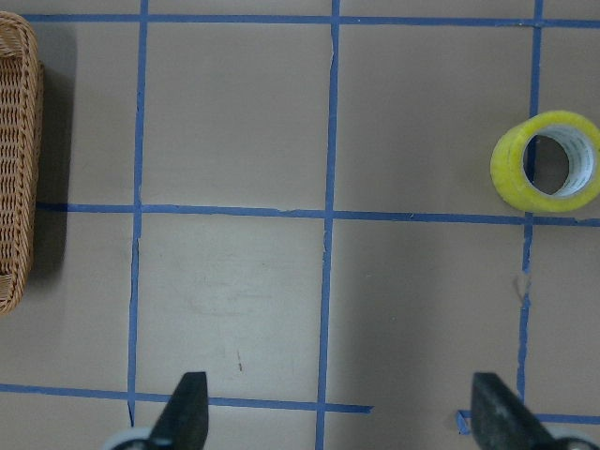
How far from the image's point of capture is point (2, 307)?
0.50 metres

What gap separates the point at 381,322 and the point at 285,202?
18.6cm

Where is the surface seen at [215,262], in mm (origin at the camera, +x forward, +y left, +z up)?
(539, 114, -48)

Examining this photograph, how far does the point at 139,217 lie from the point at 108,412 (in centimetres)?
25.2

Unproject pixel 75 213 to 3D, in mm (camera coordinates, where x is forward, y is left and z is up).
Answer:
(544, 289, 13)

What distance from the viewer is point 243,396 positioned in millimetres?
543

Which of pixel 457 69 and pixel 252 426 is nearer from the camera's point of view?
pixel 457 69

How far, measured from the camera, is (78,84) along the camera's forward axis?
1.754ft

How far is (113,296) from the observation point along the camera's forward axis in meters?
0.55

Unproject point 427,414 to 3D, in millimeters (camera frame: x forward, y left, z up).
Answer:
(535, -146, -234)

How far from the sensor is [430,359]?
0.53m

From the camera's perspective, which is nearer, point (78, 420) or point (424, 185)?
point (424, 185)

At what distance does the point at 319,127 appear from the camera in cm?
52.3

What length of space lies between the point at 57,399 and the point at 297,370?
31.0cm

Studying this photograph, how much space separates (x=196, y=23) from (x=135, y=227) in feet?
0.84

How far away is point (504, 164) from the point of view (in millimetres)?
479

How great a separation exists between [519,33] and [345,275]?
1.136ft

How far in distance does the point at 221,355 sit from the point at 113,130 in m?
0.31

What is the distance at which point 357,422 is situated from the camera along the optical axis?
0.54 meters

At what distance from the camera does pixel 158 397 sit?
548 mm
